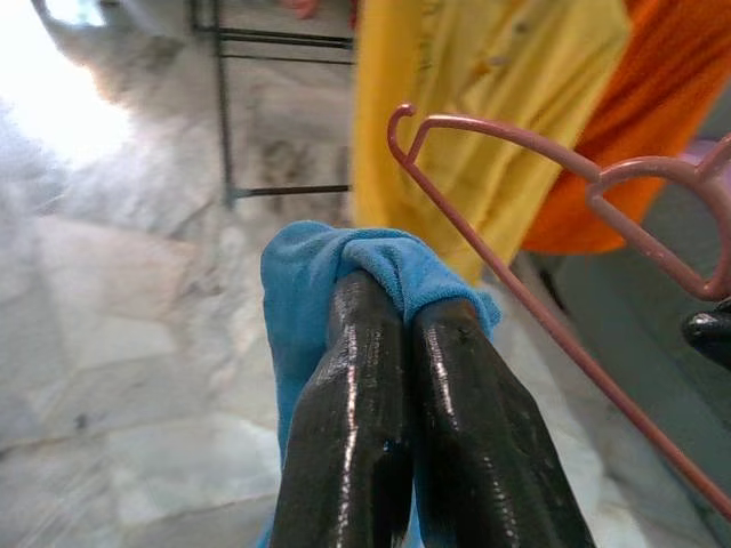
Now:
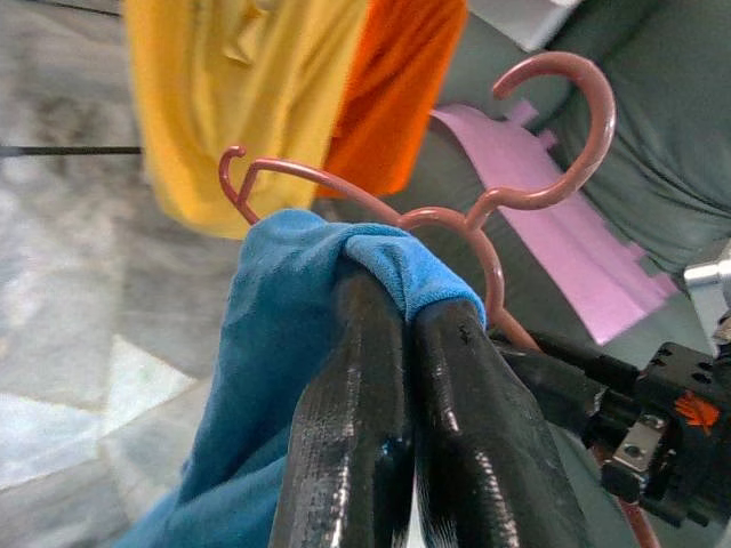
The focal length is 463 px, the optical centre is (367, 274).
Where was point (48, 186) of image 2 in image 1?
[267, 223]
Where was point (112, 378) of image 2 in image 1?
hidden
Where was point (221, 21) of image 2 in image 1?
[446, 78]
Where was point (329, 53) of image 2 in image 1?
[563, 103]
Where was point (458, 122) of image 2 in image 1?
hidden
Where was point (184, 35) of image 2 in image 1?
[407, 94]
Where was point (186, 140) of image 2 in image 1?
[397, 192]
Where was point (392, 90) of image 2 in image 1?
[629, 136]
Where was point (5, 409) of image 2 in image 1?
[230, 428]
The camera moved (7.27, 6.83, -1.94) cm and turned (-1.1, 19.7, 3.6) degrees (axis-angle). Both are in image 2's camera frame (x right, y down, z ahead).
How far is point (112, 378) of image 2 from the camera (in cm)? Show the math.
Match in image 1: hidden, so can't triangulate
Depth ≈ 76.6 cm
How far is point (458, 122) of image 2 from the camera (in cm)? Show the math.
Match in image 1: hidden, so can't triangulate
Depth ≈ 88.1 cm
